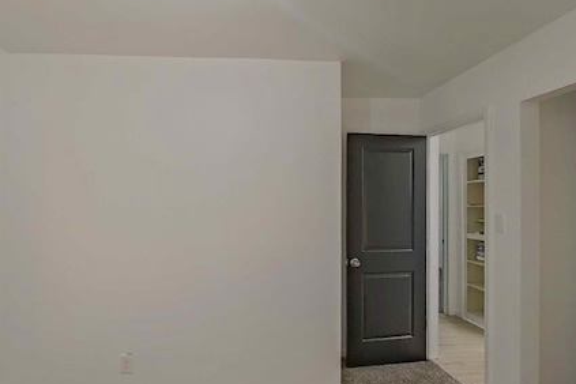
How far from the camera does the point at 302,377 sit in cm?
306

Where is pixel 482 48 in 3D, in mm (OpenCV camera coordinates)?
(1245, -922, 2894)

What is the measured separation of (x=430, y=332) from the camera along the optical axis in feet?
13.7

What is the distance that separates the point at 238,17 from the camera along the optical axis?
2.37 metres

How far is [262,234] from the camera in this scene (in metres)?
3.06

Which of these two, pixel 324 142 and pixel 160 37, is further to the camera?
pixel 324 142

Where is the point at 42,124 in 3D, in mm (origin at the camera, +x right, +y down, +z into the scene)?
(-1689, -463, 2870)

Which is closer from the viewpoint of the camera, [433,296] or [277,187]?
[277,187]

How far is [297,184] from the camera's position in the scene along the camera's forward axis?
310 centimetres

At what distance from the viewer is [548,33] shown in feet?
8.35

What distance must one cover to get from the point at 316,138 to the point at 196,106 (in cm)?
88

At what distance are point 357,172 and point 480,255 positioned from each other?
2.57 metres

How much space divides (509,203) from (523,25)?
1.07m

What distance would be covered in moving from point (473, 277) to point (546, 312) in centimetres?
297

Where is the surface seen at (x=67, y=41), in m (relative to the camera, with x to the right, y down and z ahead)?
(-1.40, -0.95, 2.66)

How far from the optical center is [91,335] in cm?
288

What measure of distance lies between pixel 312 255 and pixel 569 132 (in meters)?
1.85

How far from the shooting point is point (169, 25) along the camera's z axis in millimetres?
2458

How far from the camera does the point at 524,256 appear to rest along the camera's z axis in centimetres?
276

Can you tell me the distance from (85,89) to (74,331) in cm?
168

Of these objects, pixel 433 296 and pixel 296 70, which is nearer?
pixel 296 70

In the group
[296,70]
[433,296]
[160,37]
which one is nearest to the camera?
[160,37]

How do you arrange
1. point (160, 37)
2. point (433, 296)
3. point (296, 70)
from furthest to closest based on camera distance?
point (433, 296), point (296, 70), point (160, 37)
